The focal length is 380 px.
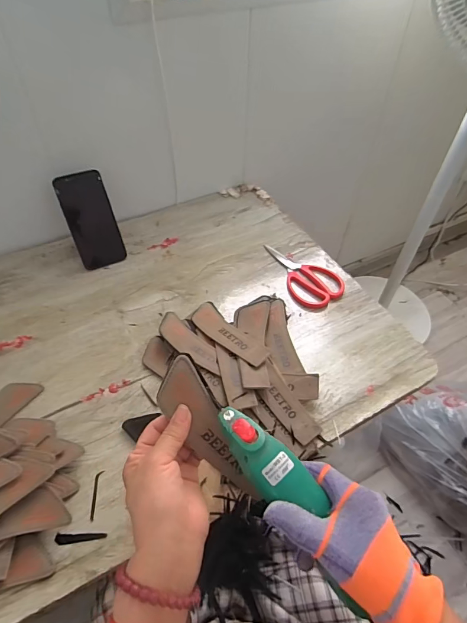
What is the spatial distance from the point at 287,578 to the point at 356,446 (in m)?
0.631

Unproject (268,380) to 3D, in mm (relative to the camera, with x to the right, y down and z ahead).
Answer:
(49, 99, 540)

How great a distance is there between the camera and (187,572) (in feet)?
0.952

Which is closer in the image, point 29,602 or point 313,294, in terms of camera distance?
point 29,602

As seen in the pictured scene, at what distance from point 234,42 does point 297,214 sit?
665 mm

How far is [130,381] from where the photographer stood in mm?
568

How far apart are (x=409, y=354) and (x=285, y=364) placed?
0.672 feet

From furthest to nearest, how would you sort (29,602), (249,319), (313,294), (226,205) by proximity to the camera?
1. (226,205)
2. (313,294)
3. (249,319)
4. (29,602)

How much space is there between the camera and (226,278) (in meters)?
0.730

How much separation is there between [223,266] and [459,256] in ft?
4.381

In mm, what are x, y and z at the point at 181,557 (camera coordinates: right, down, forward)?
(-39, 184, 285)

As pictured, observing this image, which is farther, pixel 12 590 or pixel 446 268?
pixel 446 268

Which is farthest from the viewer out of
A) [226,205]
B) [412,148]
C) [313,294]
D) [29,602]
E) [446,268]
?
[446,268]

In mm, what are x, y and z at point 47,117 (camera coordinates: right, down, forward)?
(-319, -334, 654)

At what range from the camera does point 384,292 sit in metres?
1.289

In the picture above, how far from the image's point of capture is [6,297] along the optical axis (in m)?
0.685

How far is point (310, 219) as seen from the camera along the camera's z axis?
4.332ft

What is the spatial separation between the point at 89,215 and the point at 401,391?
614mm

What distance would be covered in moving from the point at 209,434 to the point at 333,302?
16.02 inches

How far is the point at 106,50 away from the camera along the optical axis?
0.630 meters

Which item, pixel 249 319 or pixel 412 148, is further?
pixel 412 148

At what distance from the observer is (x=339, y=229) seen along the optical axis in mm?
1320

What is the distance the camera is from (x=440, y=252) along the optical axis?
5.545ft
